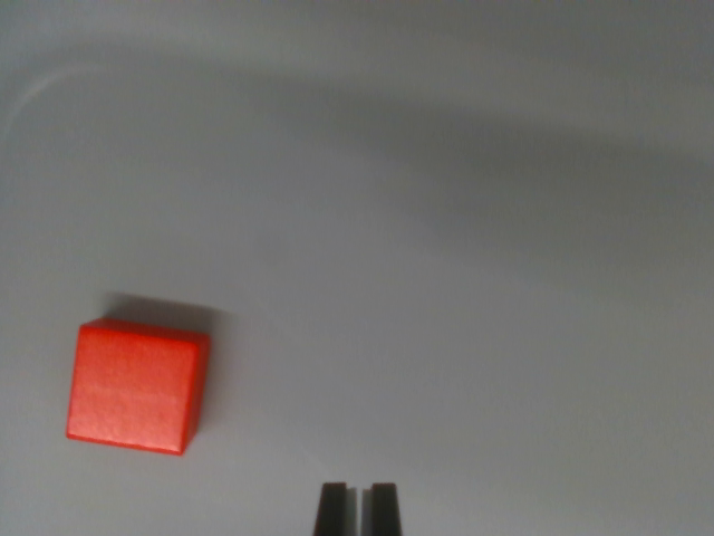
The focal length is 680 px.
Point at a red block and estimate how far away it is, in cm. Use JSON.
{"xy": [136, 385], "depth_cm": 25.7}
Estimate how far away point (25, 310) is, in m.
0.277
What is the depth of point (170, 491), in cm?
28.0
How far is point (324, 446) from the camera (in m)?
0.279
